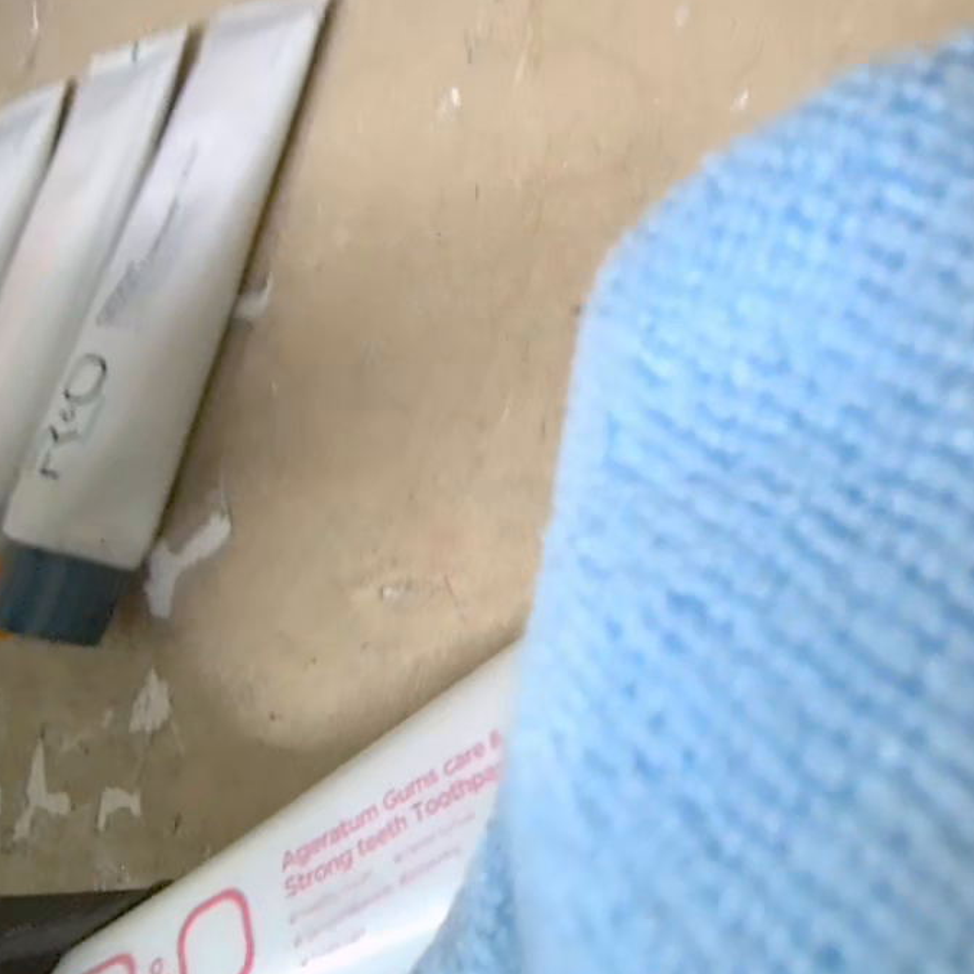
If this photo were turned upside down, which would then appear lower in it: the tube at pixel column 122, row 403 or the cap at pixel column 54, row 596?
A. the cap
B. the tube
B
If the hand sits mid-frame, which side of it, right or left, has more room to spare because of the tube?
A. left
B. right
B
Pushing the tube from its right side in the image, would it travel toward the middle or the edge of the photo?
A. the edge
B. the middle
A
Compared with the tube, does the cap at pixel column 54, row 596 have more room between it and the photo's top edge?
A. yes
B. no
A
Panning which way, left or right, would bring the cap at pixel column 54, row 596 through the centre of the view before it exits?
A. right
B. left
B
